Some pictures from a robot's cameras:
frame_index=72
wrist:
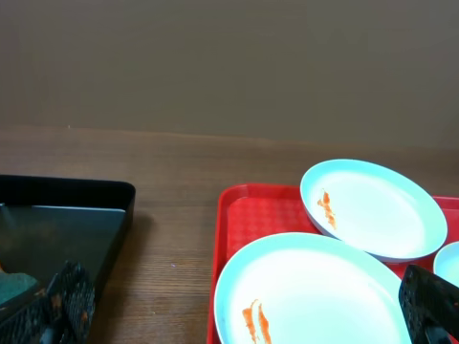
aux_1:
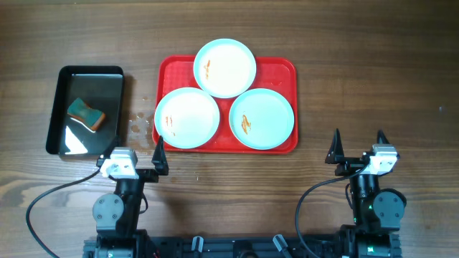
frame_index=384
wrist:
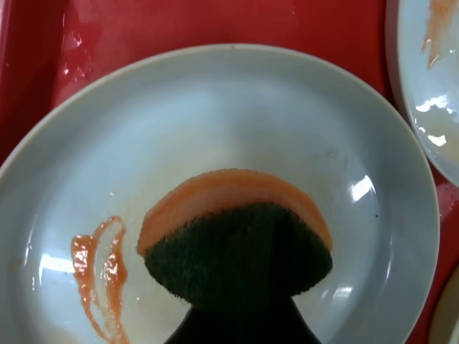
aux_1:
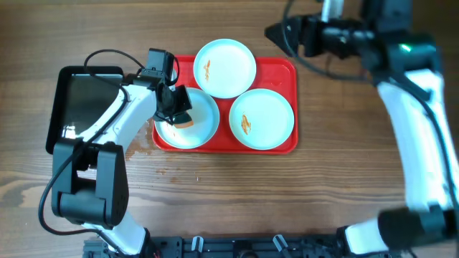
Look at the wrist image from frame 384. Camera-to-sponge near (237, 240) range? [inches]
2.9 in
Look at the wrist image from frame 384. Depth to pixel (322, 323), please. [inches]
6.3 in
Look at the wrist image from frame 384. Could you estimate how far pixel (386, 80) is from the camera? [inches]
5.2 in
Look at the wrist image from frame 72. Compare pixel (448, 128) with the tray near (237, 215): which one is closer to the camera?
The tray near (237, 215)
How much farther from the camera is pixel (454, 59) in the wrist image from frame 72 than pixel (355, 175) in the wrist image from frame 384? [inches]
16.6 in
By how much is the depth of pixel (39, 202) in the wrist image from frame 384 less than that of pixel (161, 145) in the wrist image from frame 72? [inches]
17.5 in
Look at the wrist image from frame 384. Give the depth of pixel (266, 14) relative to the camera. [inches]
4.6 in
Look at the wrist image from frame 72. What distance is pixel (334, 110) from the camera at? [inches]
23.7 in
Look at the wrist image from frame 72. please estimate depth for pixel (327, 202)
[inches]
16.2 in
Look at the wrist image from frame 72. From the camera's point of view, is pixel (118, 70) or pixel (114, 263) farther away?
Pixel (118, 70)
